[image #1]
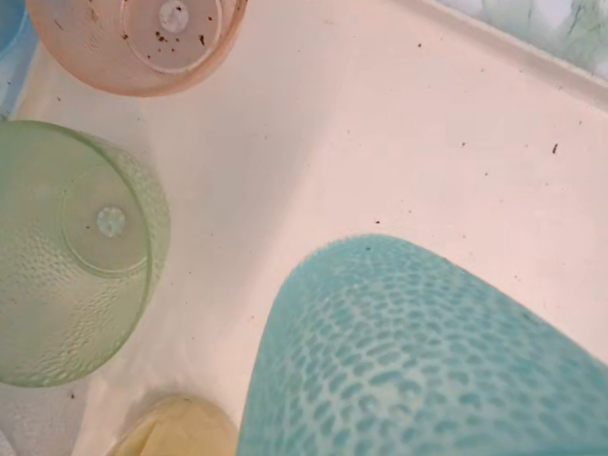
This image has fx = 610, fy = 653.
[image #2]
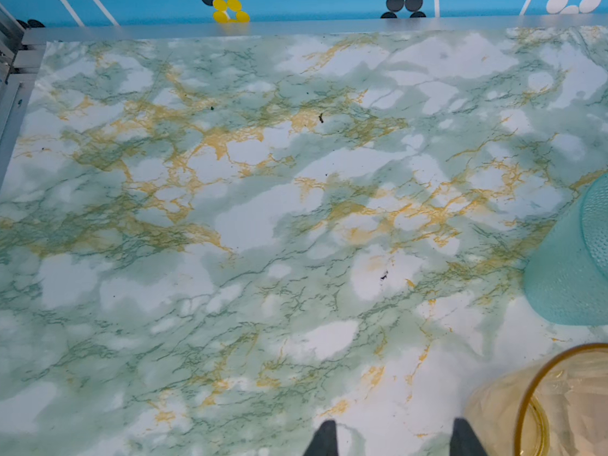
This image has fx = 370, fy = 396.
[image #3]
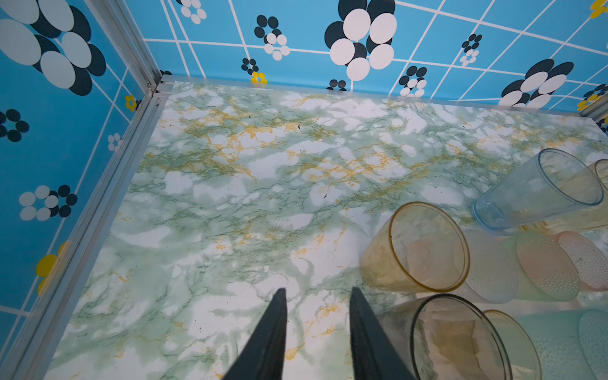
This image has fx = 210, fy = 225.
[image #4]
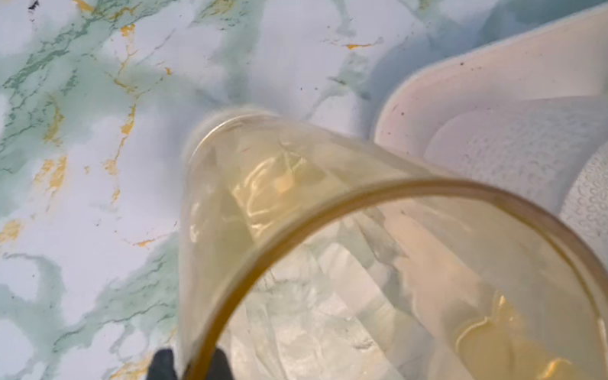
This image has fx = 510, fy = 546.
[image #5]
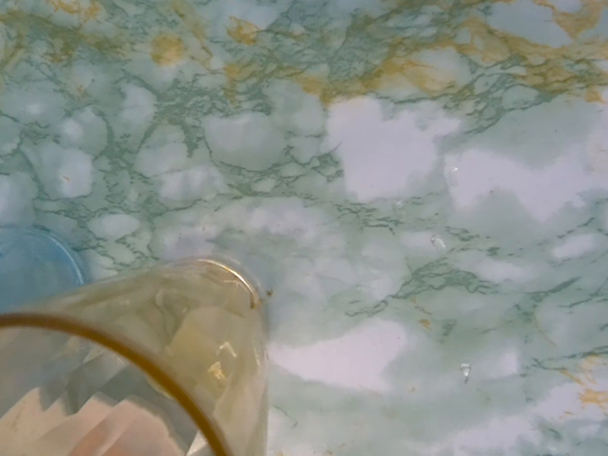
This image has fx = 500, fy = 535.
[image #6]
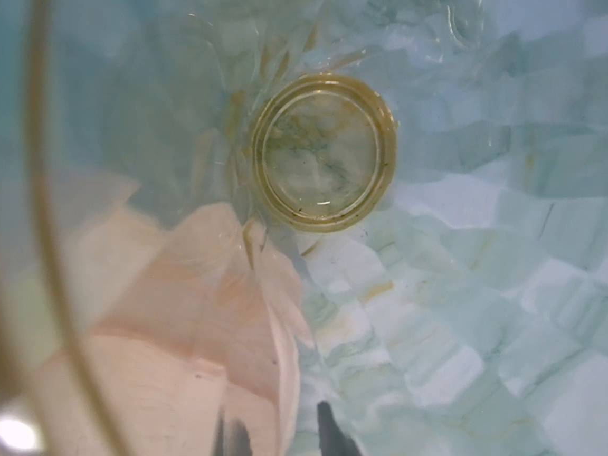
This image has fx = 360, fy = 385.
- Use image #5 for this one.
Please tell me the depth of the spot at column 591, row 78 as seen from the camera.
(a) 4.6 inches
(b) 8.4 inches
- (b) 8.4 inches
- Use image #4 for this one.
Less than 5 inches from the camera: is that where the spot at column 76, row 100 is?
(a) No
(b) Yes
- (a) No
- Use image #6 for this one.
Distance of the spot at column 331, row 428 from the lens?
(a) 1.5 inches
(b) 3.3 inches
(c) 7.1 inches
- (c) 7.1 inches
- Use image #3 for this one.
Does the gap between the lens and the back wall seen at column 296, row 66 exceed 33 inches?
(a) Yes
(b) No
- (b) No
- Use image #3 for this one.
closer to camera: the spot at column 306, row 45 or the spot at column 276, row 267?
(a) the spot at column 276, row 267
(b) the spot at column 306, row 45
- (a) the spot at column 276, row 267
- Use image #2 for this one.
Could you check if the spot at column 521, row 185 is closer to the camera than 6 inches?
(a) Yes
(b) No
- (b) No
